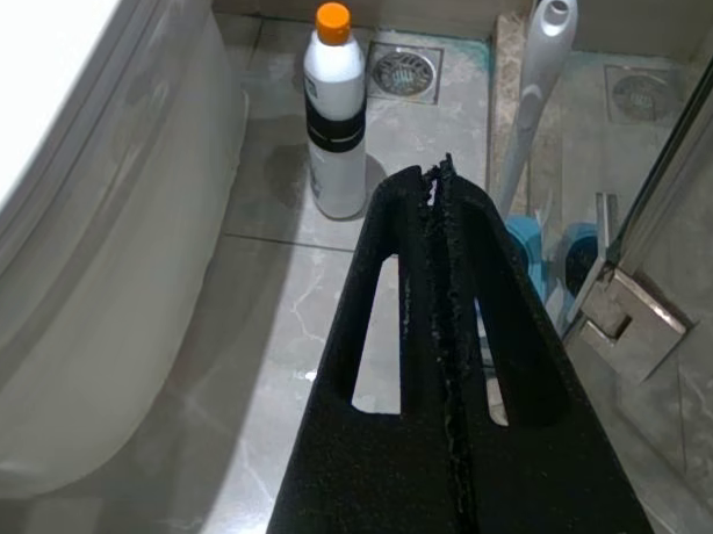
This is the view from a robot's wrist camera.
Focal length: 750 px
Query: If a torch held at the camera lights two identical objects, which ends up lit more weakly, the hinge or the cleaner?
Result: the cleaner
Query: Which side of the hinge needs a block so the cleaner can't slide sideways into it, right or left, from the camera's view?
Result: left
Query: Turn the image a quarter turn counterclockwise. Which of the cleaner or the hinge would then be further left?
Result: the cleaner
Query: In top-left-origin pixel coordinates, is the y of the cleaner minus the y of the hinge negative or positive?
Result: negative
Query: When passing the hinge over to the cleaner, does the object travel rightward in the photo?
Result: no
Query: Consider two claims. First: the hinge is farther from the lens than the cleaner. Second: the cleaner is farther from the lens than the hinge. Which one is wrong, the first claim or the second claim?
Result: the first claim
